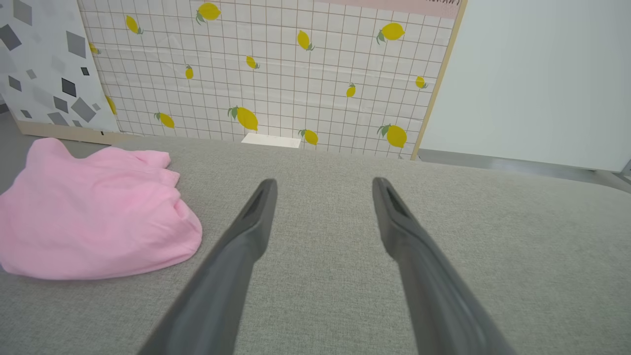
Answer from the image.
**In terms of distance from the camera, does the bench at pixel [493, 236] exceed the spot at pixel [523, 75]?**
no

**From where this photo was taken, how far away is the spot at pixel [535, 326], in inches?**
7.8

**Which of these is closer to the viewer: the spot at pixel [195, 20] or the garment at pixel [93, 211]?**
garment at pixel [93, 211]

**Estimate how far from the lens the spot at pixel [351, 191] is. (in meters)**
0.337

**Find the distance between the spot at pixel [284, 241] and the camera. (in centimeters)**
25.3

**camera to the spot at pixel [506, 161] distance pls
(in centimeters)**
110.0

